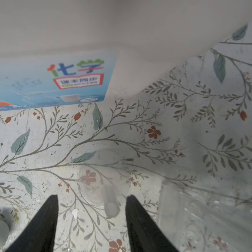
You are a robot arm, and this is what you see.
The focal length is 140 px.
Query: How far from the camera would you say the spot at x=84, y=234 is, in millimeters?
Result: It's roughly 152 millimeters from the lens.
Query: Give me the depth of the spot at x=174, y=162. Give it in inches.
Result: Estimated at 7.1 inches.
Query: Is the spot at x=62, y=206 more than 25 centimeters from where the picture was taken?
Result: no
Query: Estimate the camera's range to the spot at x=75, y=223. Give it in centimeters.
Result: Roughly 15.1 centimeters from the viewpoint.
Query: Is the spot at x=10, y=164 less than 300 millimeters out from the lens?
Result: yes
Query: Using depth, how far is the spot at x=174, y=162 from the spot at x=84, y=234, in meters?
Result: approx 0.126 meters
